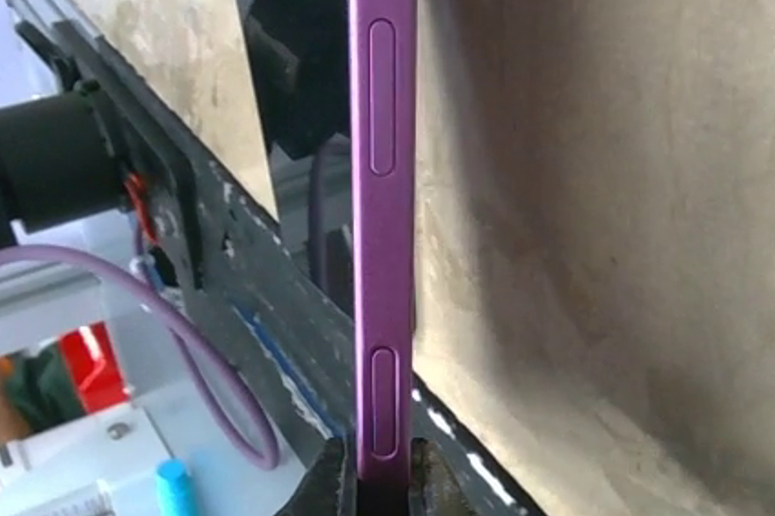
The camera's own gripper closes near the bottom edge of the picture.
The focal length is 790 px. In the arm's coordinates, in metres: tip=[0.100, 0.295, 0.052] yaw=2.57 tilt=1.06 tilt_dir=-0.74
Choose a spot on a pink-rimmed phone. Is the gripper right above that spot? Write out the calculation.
Pink-rimmed phone: pixel (376, 185)
Spot straight below the gripper: (574, 418)
Gap right in the image ≈ -0.004 m
Gap up in the image ≈ 0.062 m
Image right, in the arm's axes = (cos(yaw), sin(yaw)) = (cos(2.57), sin(2.57)) = (-0.841, 0.541)
Image up, in the arm's axes = (-sin(yaw), cos(yaw)) = (-0.541, -0.841)
Move = gap right × image right + gap up × image up = -0.004 × (-0.841, 0.541) + 0.062 × (-0.541, -0.841) = (-0.030, -0.054) m
Target = tip + move = (0.100, 0.295) + (-0.030, -0.054) = (0.070, 0.241) m
Length of the move = √((-0.030)² + (-0.054)²) = 0.062 m
Lined up (within 0.02 m)? 0.062 ≥ 0.02, so no
